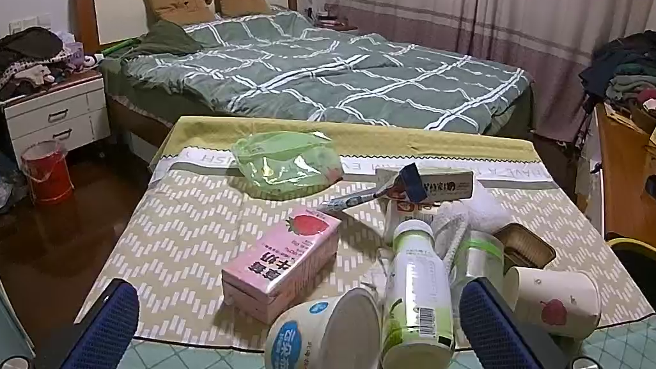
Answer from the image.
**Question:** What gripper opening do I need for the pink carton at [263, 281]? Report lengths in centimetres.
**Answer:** 6.3 cm

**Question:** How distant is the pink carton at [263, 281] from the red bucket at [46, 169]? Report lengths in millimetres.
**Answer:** 1714 mm

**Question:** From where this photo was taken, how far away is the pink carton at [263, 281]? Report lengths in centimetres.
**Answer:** 30.2 cm

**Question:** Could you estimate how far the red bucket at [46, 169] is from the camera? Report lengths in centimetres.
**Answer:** 158.5 cm

